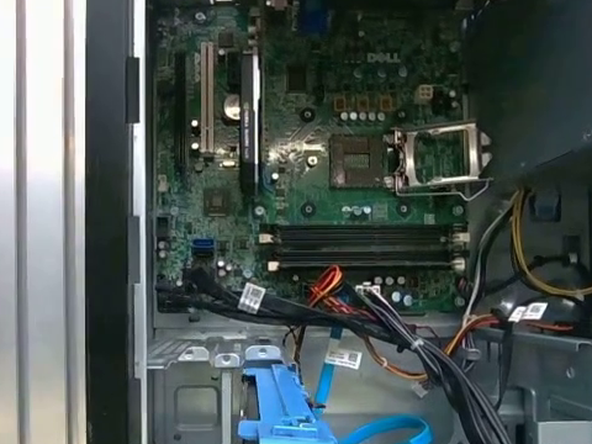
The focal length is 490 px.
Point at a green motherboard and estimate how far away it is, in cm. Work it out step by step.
Position in the image: (355, 80)
Opposite edges: (310, 31), (310, 279)
Size in pixels = 279 − 31 = 248 px
Actual size ≈ 20.0 cm
Depth = focal length × actual size / size in pixels = 490 × 20.0 / 248 = 39.5 cm
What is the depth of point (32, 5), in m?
0.41
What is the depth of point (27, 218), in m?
0.41
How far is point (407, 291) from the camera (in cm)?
38.4
